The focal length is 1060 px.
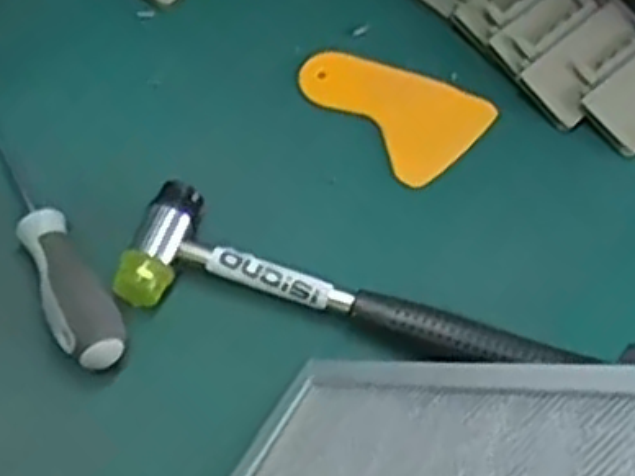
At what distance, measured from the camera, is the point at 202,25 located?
0.606 metres

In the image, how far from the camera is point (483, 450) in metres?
0.373

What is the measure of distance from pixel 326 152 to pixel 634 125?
0.167 metres

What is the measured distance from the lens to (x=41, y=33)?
23.11 inches

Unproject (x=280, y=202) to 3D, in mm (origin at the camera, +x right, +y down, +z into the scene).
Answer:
(-19, -19, 553)

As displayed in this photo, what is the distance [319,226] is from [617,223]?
156 millimetres

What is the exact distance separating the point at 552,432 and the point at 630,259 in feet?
0.664

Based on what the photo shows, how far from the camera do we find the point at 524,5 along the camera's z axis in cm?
59.2

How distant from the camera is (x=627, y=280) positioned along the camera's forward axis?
0.529 m

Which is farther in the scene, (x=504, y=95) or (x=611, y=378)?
(x=504, y=95)

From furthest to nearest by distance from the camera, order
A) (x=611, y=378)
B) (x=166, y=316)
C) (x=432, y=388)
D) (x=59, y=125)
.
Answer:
(x=59, y=125) > (x=166, y=316) > (x=432, y=388) > (x=611, y=378)

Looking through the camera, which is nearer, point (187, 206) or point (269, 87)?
point (187, 206)

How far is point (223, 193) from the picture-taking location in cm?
55.0

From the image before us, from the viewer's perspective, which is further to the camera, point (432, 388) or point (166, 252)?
point (166, 252)

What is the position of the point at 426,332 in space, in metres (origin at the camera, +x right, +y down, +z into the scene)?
(0.050, 0.044, 0.491)

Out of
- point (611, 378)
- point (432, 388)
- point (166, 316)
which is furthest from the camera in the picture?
point (166, 316)

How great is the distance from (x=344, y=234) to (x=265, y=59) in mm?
120

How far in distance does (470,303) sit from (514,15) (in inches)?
6.82

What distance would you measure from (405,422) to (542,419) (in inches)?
2.86

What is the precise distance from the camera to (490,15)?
0.593 m

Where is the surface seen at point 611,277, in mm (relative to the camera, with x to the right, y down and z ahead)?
(148, 20, 532)

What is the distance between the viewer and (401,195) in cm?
55.2

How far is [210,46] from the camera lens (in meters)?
0.599
